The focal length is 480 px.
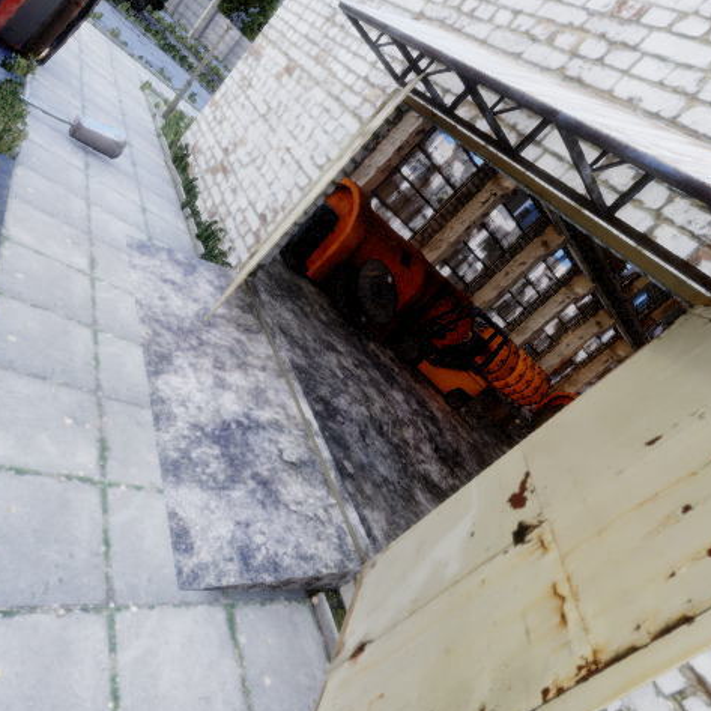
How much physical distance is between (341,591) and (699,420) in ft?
12.4

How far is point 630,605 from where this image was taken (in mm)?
2080

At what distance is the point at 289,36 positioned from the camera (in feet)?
34.8

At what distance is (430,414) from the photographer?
1107 centimetres

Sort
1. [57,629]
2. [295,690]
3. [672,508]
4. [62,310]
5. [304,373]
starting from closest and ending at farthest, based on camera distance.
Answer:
[672,508] < [57,629] < [295,690] < [62,310] < [304,373]

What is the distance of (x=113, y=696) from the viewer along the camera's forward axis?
292 cm

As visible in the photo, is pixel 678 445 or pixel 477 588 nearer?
pixel 678 445

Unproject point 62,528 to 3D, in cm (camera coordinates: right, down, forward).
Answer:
(-208, 122, 338)

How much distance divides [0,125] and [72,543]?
229 inches

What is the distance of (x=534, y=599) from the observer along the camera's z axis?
8.44 feet

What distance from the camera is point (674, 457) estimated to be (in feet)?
8.63

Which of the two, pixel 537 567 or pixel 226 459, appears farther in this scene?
pixel 226 459

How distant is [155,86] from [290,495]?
17.3 m

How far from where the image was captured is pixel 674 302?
95.6ft

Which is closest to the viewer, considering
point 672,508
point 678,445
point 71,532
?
point 672,508

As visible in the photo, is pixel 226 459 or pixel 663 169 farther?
pixel 226 459

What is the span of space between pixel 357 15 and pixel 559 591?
6.62 m

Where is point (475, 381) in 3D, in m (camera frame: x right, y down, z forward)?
(3.11, 0.65, 12.67)

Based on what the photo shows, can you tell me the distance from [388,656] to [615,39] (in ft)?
21.0

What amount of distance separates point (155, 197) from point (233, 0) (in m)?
51.7

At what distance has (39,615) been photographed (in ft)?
9.56

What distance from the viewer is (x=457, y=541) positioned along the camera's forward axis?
3.78 m

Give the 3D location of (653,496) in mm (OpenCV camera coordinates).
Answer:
(1509, 715, 2510)
